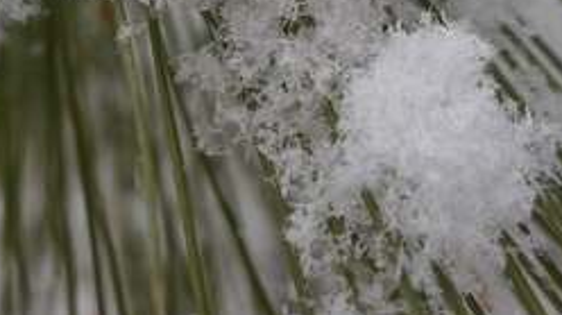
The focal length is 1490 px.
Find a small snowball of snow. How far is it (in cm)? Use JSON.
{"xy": [443, 146], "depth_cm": 14.6}
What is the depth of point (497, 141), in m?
0.147
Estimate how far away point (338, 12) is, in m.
0.156
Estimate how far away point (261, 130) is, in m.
0.153
